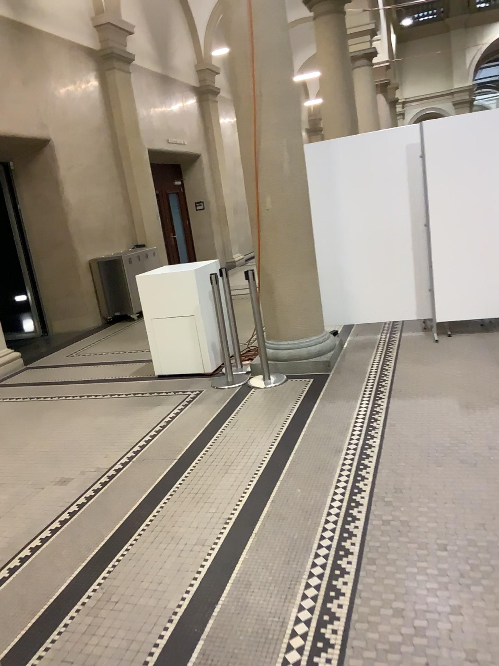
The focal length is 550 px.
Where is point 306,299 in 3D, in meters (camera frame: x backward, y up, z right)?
(-4.74, 0.23, 0.50)

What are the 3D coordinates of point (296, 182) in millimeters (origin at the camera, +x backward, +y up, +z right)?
(-4562, 1182, 395)

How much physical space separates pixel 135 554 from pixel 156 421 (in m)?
1.62

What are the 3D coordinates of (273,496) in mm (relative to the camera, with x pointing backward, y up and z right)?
(-2861, -884, 127)

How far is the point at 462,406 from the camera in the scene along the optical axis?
361cm

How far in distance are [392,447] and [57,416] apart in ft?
9.11

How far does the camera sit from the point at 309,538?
2475mm

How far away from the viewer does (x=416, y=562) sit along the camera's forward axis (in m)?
2.22

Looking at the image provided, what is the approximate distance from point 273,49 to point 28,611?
13.3 feet

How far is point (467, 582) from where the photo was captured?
207 cm

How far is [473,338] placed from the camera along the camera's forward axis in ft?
16.4

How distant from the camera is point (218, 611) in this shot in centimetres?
211

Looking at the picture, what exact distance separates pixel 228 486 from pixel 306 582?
0.91 m

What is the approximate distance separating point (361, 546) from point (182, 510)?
97 centimetres

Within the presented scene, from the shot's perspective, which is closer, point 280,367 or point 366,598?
point 366,598

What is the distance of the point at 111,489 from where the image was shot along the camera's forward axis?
3.20 meters

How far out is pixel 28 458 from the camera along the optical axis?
12.6 ft

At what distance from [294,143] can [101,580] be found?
352cm

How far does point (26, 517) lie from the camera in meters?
3.01

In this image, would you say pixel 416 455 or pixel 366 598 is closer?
pixel 366 598

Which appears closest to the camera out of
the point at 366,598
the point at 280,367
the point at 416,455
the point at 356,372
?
the point at 366,598

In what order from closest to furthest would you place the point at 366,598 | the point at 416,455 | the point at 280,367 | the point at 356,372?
the point at 366,598, the point at 416,455, the point at 356,372, the point at 280,367
